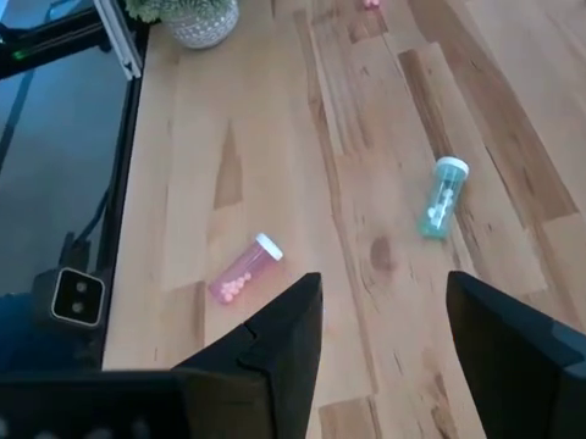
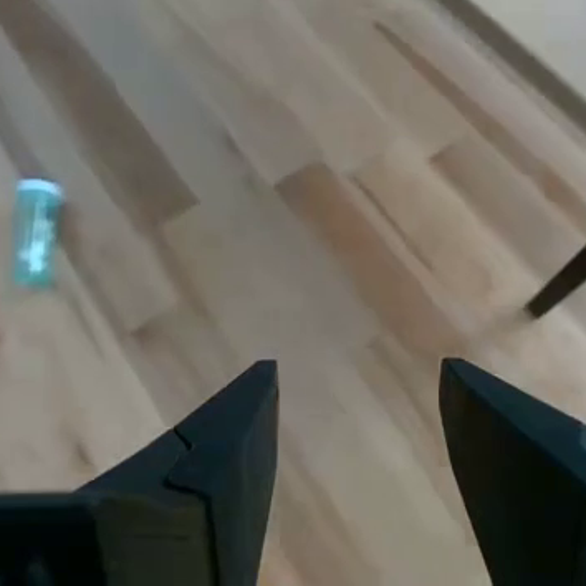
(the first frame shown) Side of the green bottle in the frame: right.
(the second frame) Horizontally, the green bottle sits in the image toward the left.
